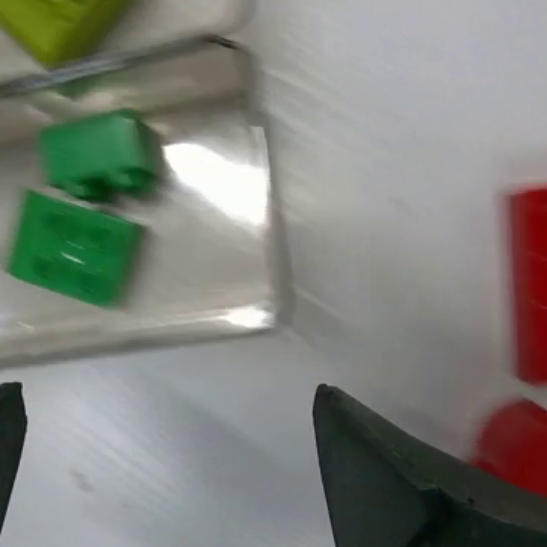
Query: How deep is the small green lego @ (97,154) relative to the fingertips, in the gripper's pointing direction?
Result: Looks like 8.3 centimeters.
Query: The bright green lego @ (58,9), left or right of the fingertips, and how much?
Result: Estimate: 3.8 centimeters left.
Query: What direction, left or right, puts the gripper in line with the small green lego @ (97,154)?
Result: I'd say left.
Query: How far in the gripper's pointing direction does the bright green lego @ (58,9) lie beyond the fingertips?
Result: 12.2 centimeters or so.
